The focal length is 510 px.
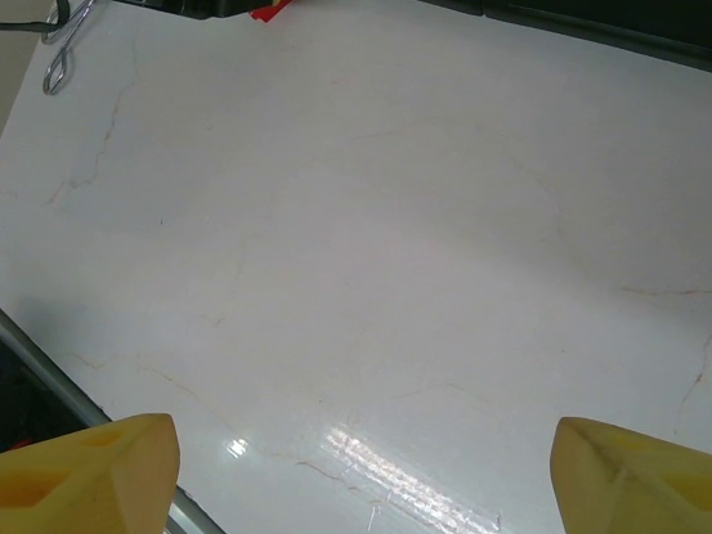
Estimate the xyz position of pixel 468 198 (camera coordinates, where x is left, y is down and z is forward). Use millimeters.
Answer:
(-58, -35, 261)

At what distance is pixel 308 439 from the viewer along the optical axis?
0.285 meters

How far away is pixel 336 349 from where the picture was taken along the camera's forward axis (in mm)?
286

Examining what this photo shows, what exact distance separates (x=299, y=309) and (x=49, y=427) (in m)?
0.251

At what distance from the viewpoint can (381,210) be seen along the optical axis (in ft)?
0.941

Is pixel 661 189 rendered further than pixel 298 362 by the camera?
No

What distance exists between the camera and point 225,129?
1.200 ft

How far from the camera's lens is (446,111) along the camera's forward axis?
0.276 meters

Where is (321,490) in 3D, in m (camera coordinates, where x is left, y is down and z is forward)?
(0.019, 0.121, 0.275)

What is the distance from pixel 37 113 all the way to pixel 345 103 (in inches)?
15.27

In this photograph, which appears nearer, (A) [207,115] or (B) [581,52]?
(B) [581,52]

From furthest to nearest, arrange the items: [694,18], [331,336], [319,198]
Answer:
[319,198], [331,336], [694,18]

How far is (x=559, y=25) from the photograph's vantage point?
221 millimetres

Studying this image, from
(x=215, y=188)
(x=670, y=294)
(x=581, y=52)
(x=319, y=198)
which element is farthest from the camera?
(x=215, y=188)

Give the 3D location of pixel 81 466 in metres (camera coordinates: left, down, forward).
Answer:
(0.039, 0.028, 0.071)

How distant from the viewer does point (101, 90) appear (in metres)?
0.464

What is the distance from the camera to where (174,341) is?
35.4 cm

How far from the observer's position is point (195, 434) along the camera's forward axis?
1.080 feet

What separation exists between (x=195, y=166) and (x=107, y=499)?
0.335 meters

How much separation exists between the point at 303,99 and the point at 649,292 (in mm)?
233

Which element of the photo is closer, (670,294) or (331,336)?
(670,294)

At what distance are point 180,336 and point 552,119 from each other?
271mm

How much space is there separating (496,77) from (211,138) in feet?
0.690
